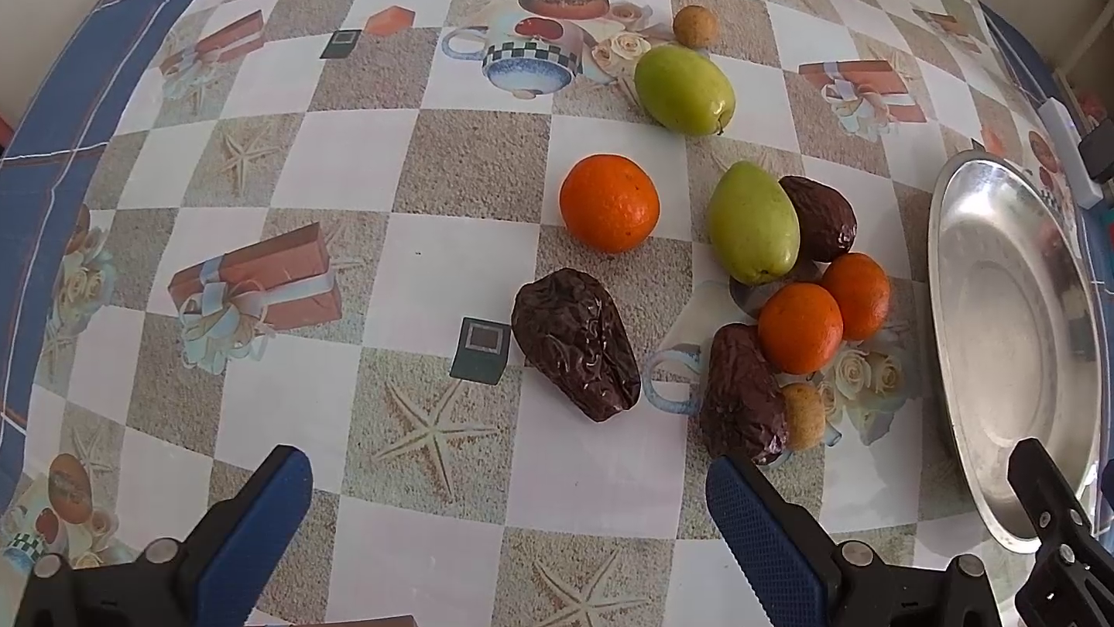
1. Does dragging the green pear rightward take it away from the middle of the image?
yes
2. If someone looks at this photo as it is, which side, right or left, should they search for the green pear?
right
